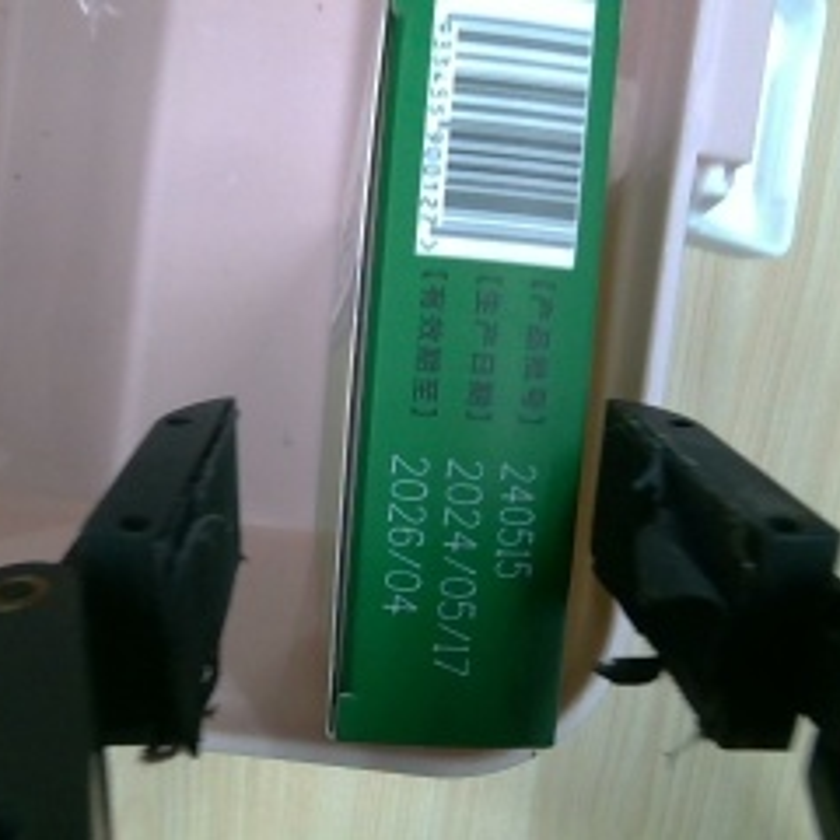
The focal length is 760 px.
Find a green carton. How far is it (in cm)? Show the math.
Position in the image: (477, 351)
Edges: (360, 362), (591, 380)
Apparent size = sqrt((591 - 360)^2 + (380 - 362)^2) = 232 px
Real size: about 2.8 cm
Distance = focal length * real size / apparent size = 760 * 2.8 / 232 = 9.2 cm
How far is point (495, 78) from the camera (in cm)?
8.8
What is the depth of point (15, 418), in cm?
22.8
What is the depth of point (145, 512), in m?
0.075
